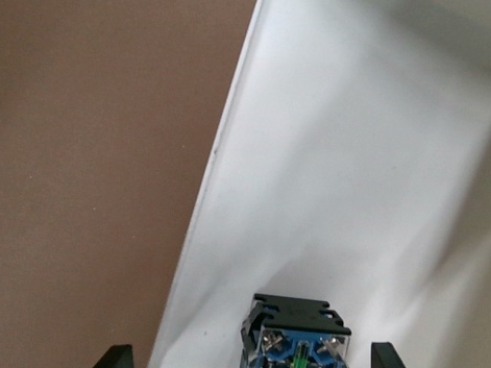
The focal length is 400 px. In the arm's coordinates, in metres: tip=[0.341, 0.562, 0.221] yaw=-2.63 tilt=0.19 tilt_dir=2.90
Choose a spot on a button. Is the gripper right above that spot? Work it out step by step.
Button: pixel (294, 366)
Going straight down, the gripper lands at: (252, 349)
Offset right in the image: about 0.012 m
Offset up in the image: about 0.008 m (as if seen from straight overhead; perspective puts the point's pixel below the landing spot)
Image right, in the arm's axes = (cos(yaw), sin(yaw)) = (cos(-2.63), sin(-2.63)) = (-0.872, -0.490)
Image up, in the arm's axes = (-sin(yaw), cos(yaw)) = (0.490, -0.872)
Move = offset right * image right + offset up * image up = 0.012 * (-0.872, -0.490) + 0.008 * (0.490, -0.872) = (-0.007, -0.013) m
Target = tip + move = (0.341, 0.562) + (-0.007, -0.013) = (0.334, 0.549) m
Distance to move = sqrt((-0.007)^2 + (-0.013)^2) = 0.015 m
Lined up (within 0.02 m)? 0.015 < 0.02, so yes
